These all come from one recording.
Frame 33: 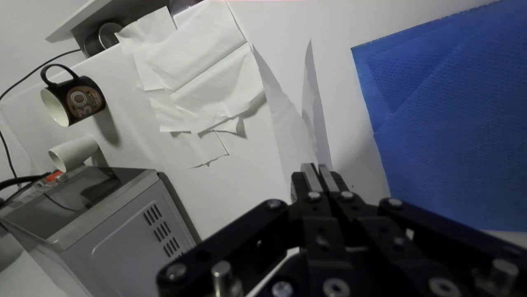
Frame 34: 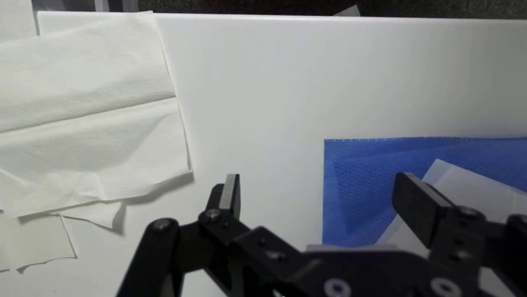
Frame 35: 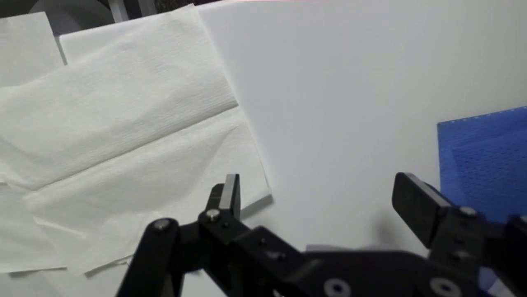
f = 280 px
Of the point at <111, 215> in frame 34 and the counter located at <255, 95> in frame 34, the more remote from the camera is the point at <111, 215> in frame 34.
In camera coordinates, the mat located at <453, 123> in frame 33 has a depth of twenty-nine centimetres.
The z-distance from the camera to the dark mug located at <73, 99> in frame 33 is fifty-nine centimetres.
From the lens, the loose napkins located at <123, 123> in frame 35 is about twenty-one centimetres away.
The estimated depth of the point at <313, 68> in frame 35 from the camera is nineteen centimetres.
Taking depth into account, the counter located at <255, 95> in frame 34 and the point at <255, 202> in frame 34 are ten centimetres apart.
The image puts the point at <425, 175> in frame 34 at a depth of twenty-four centimetres.
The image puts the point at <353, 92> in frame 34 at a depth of twenty-three centimetres.
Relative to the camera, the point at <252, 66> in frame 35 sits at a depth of nineteen centimetres.
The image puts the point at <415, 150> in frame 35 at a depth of twenty centimetres.
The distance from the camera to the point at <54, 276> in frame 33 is seventy-two centimetres.
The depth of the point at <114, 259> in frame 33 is fifty-six centimetres.
